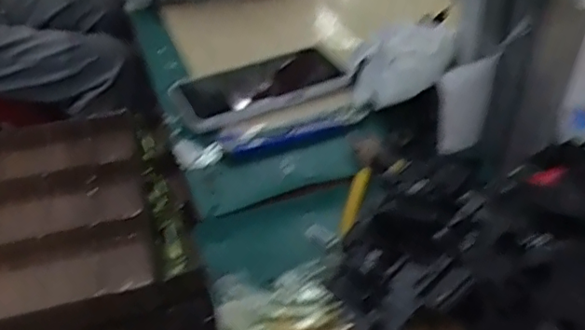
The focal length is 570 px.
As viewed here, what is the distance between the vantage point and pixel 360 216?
40.3 cm

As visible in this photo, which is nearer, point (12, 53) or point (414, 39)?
point (414, 39)

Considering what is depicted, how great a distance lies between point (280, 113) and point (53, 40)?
2.605 ft

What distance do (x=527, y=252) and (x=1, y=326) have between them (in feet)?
2.303

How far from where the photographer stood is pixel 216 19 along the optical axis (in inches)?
27.73

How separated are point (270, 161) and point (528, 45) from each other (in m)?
0.214

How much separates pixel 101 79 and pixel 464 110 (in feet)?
3.047

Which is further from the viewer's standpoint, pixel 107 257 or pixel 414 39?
pixel 107 257

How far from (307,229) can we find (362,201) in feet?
0.149

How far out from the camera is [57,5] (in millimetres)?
1247

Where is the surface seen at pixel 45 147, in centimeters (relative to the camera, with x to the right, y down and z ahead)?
(-46.3, -3.2, 106.6)

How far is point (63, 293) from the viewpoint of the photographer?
91.5 centimetres

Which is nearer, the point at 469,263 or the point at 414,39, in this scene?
the point at 469,263

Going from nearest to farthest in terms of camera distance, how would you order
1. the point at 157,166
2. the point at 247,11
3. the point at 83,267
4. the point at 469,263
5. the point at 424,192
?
1. the point at 469,263
2. the point at 424,192
3. the point at 247,11
4. the point at 83,267
5. the point at 157,166

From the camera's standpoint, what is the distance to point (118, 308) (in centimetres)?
84.2

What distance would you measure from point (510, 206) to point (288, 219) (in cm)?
15.5

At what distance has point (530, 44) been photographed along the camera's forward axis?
0.390m

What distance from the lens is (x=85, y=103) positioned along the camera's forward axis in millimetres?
1260

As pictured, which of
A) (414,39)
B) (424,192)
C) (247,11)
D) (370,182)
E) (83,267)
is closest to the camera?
(424,192)

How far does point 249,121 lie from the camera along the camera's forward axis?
506mm

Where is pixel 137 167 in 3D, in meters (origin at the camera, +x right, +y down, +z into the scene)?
(-0.282, 0.004, 1.033)

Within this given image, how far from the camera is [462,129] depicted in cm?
45.5

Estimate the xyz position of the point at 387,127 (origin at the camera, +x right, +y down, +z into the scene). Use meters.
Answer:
(0.083, -0.033, 0.494)
